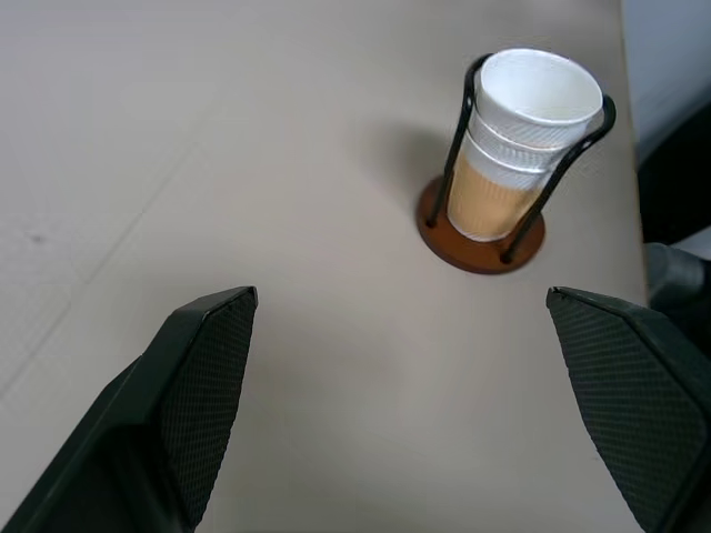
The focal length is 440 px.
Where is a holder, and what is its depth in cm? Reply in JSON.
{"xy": [502, 255], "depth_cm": 33.8}
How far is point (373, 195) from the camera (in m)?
0.379
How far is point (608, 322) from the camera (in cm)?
8.0
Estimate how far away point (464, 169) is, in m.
0.299
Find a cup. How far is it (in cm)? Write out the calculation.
Location: (492, 193)
Edge pixels: (453, 177), (525, 212)
Apparent size = √((525 - 453)² + (212 - 177)²) = 80 px
Physical size ≈ 5.6 cm
Depth = focal length × physical size / apparent size = 440 × 5.6 / 80 = 30.8 cm
